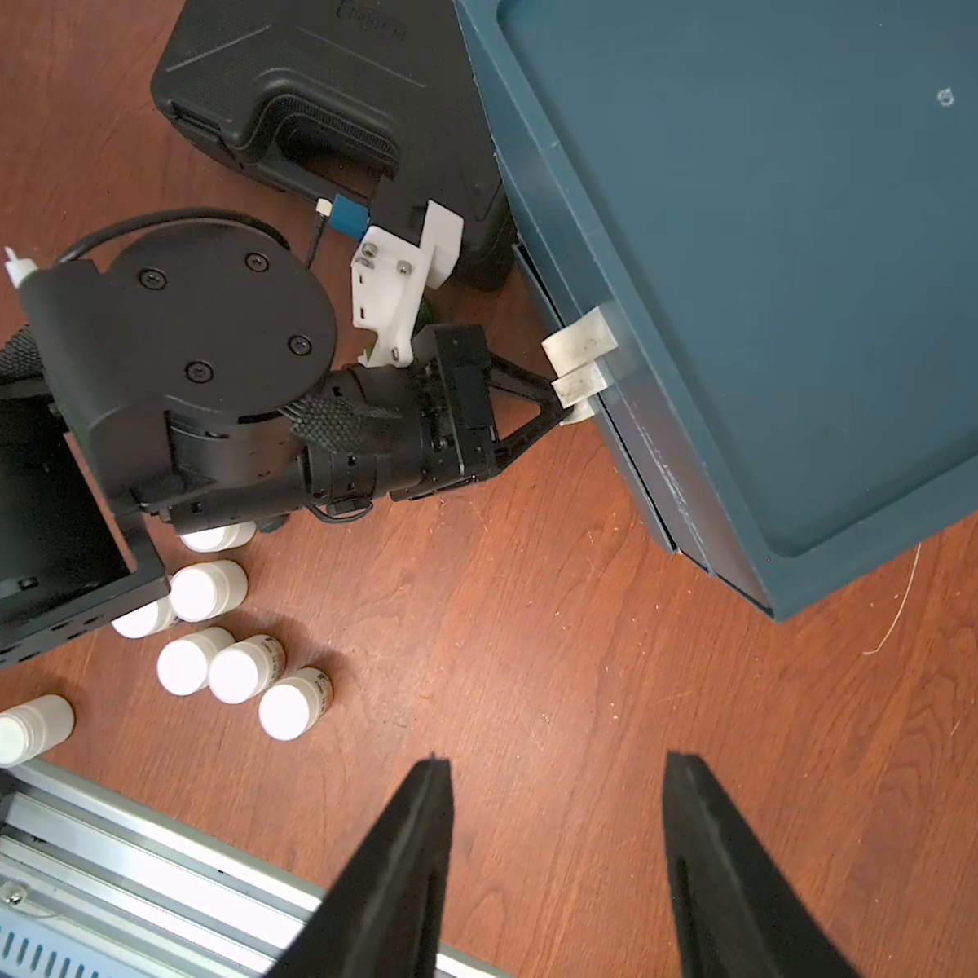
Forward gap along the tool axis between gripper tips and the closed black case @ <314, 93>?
31.0 cm.
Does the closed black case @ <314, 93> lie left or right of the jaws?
Left.
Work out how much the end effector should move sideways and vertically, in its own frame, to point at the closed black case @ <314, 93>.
14.8 cm left, 13.4 cm up.
